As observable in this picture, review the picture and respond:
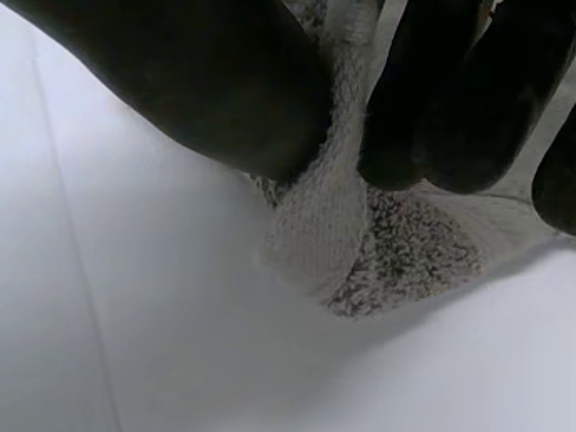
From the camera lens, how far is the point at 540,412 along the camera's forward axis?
1.122ft

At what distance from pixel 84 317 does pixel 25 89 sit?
0.346ft

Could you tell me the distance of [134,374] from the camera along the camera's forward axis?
28.0 cm

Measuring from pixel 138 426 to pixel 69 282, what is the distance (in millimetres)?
66

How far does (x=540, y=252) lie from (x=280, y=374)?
18.4cm

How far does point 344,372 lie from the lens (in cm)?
31.1

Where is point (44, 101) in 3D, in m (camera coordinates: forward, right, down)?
(0.309, -0.106, -0.050)

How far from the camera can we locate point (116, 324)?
285 millimetres

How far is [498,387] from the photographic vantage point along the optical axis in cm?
33.8

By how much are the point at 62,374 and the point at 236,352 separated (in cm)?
7.1

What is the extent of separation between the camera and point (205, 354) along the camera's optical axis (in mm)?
292

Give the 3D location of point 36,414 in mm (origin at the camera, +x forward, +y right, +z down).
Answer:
(262, -95, 76)

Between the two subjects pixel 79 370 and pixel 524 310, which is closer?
pixel 79 370

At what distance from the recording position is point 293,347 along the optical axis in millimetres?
308

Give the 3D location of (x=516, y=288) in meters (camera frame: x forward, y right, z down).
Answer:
(0.368, 0.132, 0.042)

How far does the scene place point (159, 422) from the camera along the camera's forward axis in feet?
0.905

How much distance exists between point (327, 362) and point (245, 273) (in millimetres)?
57

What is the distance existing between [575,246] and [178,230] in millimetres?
247

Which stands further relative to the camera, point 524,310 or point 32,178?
point 524,310

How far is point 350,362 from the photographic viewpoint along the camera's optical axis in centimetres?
31.4
